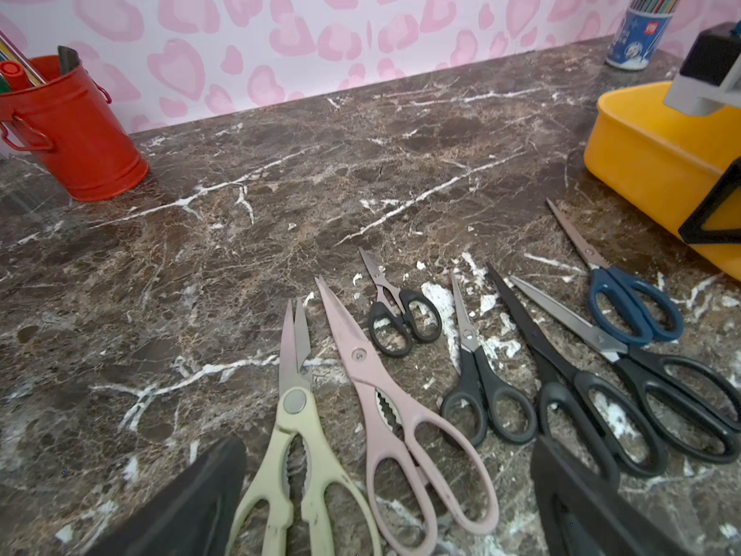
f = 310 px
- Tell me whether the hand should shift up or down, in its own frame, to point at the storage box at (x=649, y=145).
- It's up.
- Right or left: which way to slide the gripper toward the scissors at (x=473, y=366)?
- Pretty sure it's right.
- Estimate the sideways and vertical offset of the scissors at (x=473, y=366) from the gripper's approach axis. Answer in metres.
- Move 0.064 m right and 0.071 m down.
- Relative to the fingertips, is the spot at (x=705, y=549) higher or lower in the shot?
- In the shot, the spot at (x=705, y=549) appears lower than the fingertips.
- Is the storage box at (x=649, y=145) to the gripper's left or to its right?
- Going by the photo, right.
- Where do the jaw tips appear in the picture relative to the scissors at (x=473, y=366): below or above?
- In the picture, the jaw tips are below the scissors at (x=473, y=366).
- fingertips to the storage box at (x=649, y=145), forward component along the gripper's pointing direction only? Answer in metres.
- 0.239 m or so.
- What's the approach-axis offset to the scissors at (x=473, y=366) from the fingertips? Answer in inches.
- The scissors at (x=473, y=366): 4.5 in.
